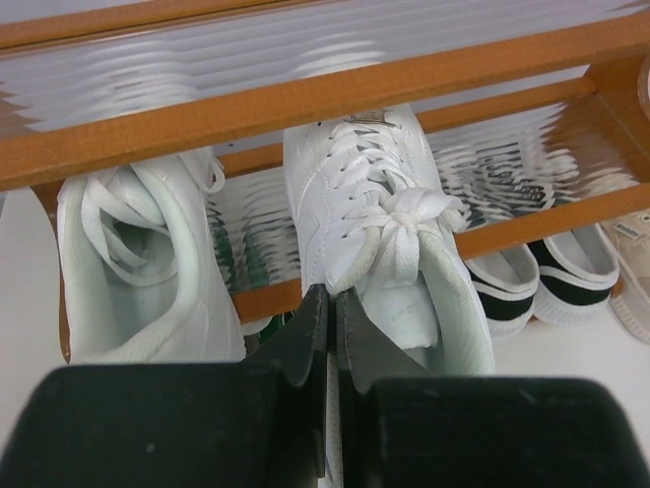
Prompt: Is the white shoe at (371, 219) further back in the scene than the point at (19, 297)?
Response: No.

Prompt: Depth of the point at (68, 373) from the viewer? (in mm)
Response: The depth is 34 mm.

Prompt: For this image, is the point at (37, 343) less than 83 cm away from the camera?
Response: Yes.

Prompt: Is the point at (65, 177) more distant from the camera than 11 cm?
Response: Yes.

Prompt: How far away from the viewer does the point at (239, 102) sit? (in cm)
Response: The camera is 17.9 cm from the point at (239, 102).

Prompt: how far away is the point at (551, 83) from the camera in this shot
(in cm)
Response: About 37.8 cm.

